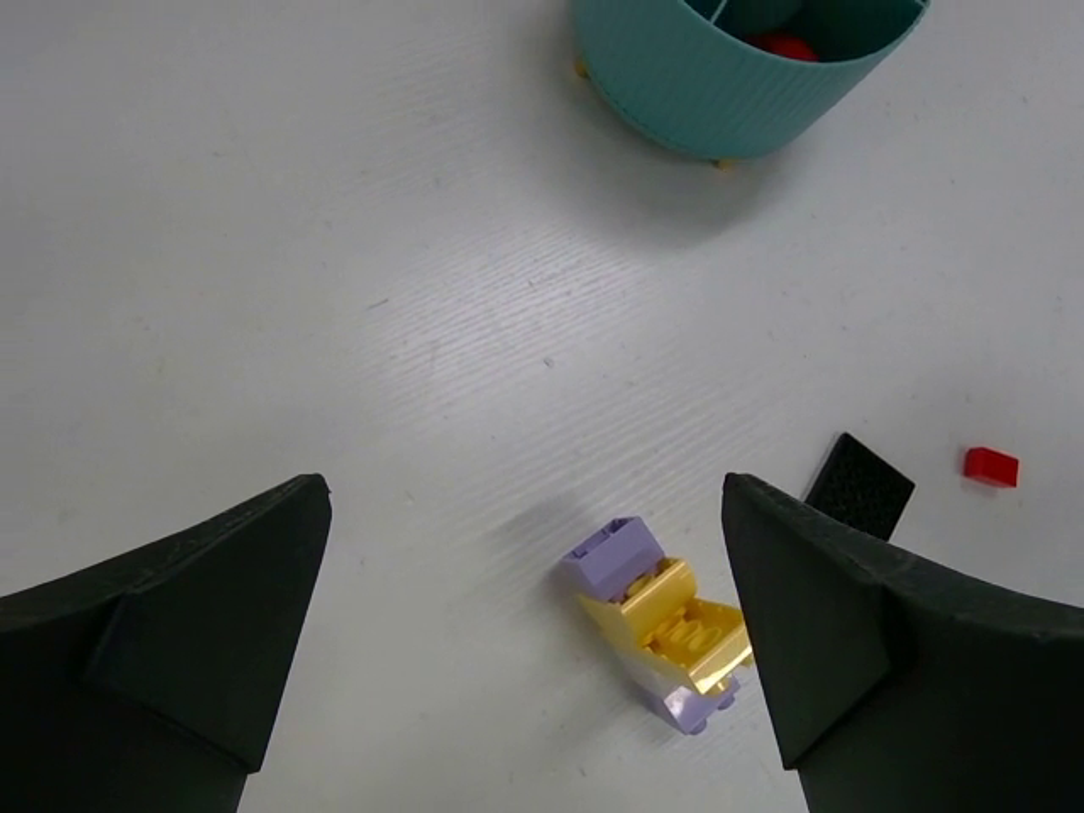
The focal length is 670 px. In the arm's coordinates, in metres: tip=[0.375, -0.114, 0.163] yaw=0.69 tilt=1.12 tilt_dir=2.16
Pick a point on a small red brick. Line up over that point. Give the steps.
Small red brick: at (991, 466)
Spot straight below the gripper: (466, 524)
Offset right in the picture ≈ 0.275 m
Offset up in the picture ≈ 0.030 m
Picture right, in the arm's axes = (cos(yaw), sin(yaw)) = (cos(0.69), sin(0.69)) = (0.771, 0.637)
Picture up, in the arm's axes = (-sin(yaw), cos(yaw)) = (-0.637, 0.771)
Move = offset right × picture right + offset up × picture up = 0.275 × (0.771, 0.637) + 0.030 × (-0.637, 0.771) = (0.193, 0.198) m
Goal = tip + move = (0.375, -0.114) + (0.193, 0.198) = (0.568, 0.084) m
Distance to move = √(0.193² + 0.198²) = 0.277 m
Already lined up (within 0.02 m)? 0.277 ≥ 0.02, so no
